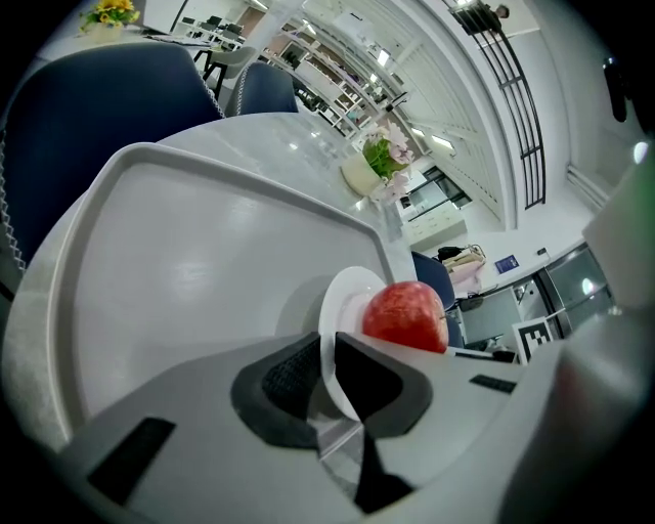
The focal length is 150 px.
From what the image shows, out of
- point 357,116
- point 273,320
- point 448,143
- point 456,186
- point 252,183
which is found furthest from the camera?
point 456,186

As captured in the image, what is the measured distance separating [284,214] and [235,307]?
0.369 ft

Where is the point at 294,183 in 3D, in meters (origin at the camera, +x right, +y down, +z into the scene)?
(-0.053, -0.121, 0.232)

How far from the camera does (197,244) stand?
0.319 feet

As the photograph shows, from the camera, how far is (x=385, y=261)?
11.37 inches

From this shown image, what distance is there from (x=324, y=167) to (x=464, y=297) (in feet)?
9.93

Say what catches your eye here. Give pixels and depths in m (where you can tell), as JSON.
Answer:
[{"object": "plate", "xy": [343, 298]}, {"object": "apple", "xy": [403, 317], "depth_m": 0.115}]

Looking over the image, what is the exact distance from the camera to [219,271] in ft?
0.34

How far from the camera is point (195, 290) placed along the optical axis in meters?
0.09

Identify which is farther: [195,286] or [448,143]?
[448,143]

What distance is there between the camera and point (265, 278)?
128 millimetres

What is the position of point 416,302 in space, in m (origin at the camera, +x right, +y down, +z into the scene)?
(0.076, 0.037, 0.118)

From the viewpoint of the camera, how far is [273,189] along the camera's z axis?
16.0cm

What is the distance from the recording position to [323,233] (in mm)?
207

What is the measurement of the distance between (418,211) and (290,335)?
511.2 cm

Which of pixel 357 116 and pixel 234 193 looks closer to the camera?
pixel 234 193

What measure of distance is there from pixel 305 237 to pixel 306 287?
0.06 meters

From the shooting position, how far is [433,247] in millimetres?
3498
